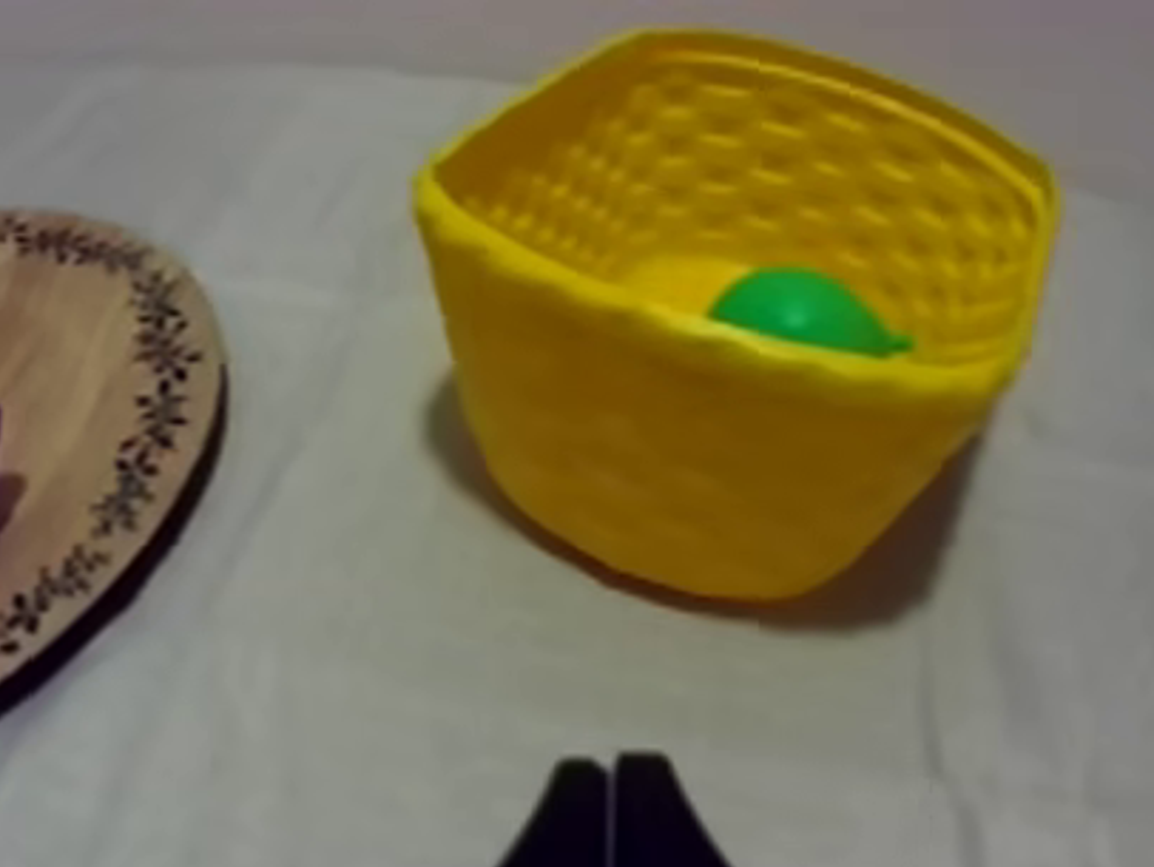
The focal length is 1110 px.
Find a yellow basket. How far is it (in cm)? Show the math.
Pixel: (692, 456)
Endpoints: (416, 212), (993, 405)
Span in pixels = sqrt((993 - 416)^2 + (405 - 212)^2) = 608 px
True span: about 16.2 cm
Distance from the camera = focal length * true span / span in pixels = 1110 * 16.2 / 608 = 29.6 cm
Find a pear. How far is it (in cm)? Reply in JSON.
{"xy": [805, 311], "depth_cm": 38.2}
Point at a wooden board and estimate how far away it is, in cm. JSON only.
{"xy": [9, 316], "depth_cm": 39.0}
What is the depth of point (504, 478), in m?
0.350
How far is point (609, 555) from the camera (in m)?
0.341
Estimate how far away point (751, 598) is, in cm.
34.6
